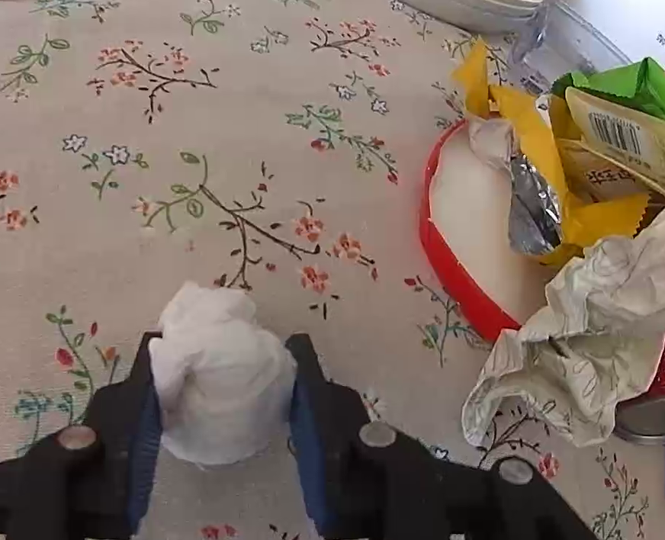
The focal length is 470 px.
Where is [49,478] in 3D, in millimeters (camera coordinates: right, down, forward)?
(-44, 36, 61)

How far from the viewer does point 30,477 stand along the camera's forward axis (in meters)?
0.060

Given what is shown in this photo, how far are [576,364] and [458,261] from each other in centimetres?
6.2

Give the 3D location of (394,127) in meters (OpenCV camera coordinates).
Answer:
(0.030, -0.064, 0.207)

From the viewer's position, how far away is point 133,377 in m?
0.095

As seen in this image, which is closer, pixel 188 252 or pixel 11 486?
pixel 11 486

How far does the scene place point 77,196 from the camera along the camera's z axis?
5.50 inches

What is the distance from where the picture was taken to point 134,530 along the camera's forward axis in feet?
0.215

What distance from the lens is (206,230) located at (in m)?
0.151

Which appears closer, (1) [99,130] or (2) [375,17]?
(1) [99,130]

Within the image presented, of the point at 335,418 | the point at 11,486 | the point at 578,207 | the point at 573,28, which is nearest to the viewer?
the point at 11,486

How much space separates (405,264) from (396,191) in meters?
0.033

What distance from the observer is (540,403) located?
0.416 feet

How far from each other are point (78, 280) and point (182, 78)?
0.101 metres

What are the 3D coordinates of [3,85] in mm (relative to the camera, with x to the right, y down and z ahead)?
(-133, -76, 147)

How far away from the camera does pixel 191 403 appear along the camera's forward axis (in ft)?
0.333

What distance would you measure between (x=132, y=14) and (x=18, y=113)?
3.28 inches

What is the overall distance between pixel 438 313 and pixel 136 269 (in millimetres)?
106

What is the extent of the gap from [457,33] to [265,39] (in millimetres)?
132

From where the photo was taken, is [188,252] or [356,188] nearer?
[188,252]

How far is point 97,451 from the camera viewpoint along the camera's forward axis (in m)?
0.071

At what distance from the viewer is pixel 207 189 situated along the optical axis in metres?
0.159

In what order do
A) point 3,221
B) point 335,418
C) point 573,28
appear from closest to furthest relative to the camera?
point 335,418 → point 3,221 → point 573,28
